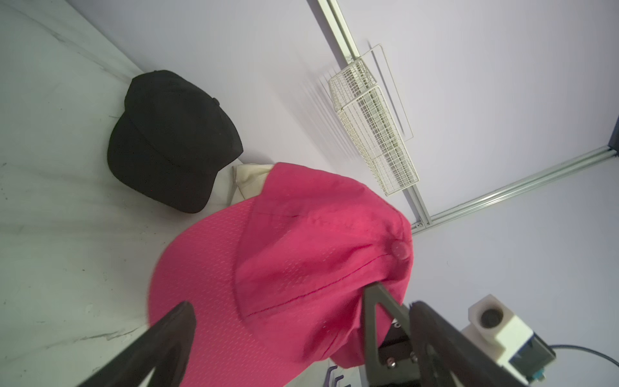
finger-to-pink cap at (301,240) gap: 9.5 cm
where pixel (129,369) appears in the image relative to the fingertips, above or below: below
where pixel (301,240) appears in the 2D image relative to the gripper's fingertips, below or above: above
